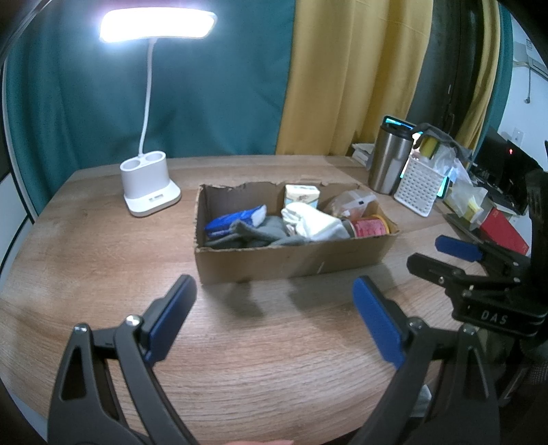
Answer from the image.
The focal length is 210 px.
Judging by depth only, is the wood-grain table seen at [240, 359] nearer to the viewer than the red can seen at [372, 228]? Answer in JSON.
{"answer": true}

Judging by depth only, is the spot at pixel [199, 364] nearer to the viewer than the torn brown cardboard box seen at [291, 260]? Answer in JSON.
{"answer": true}

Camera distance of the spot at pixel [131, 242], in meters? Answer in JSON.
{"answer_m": 0.262}

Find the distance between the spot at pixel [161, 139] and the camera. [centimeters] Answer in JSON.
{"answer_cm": 44.4}

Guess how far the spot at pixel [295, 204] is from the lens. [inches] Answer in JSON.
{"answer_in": 10.4}

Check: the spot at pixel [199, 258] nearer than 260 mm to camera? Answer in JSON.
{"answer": true}

